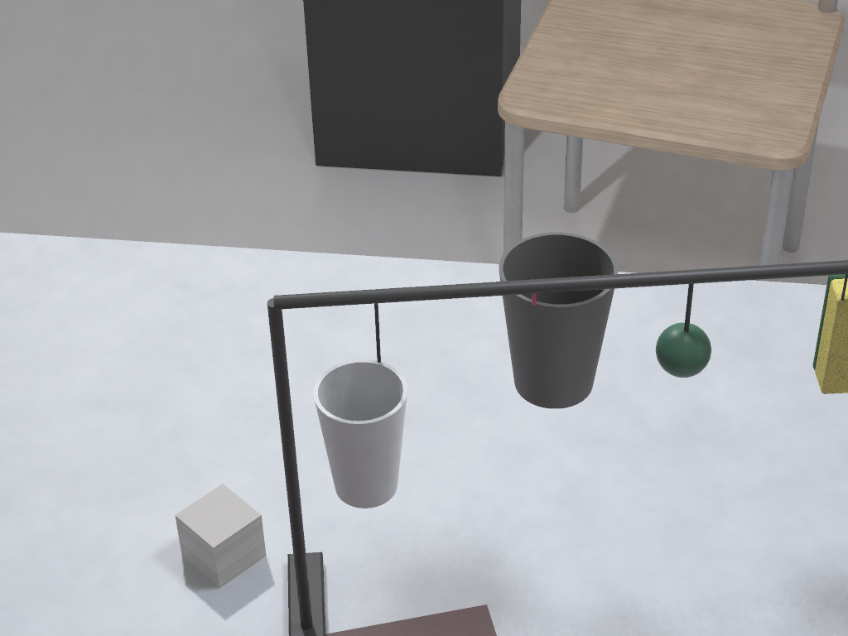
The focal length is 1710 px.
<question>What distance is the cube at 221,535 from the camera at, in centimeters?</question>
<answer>143 cm, roughly.</answer>
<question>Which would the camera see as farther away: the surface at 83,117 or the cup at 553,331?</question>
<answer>The surface at 83,117.</answer>
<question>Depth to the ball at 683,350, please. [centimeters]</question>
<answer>121 cm, roughly.</answer>
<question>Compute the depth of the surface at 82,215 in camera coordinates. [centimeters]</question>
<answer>Its depth is about 298 cm.</answer>
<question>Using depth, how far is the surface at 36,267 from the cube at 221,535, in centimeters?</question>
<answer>Somewhere around 49 cm.</answer>
